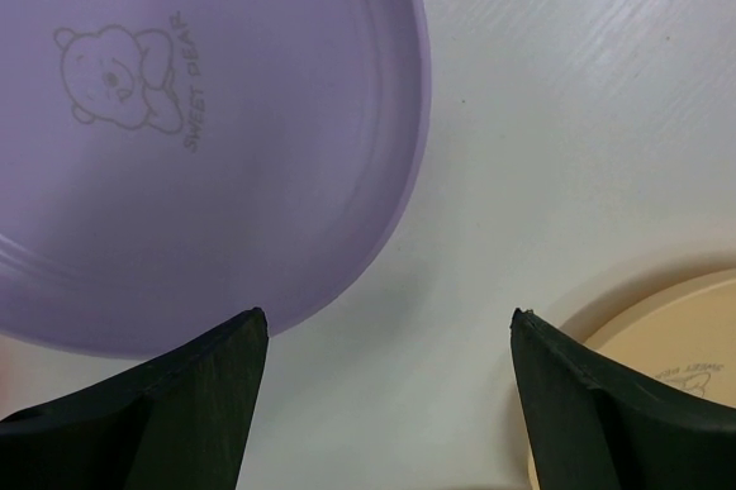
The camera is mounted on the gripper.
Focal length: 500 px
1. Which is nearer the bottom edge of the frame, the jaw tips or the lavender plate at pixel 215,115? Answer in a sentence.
The jaw tips are nearer the bottom of the frame than the lavender plate at pixel 215,115.
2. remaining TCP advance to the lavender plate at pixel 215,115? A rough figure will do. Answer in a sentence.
The along-axis distance from the fingertips to the lavender plate at pixel 215,115 works out to 0.07 m.
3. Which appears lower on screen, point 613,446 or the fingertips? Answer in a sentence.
Point 613,446 is lower in the picture.
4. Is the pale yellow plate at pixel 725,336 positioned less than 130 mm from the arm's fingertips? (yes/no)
no
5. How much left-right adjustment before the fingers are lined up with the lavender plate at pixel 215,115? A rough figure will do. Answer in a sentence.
Centering the tool tip on the lavender plate at pixel 215,115 calls for a sideways translation of 0.06 m left.
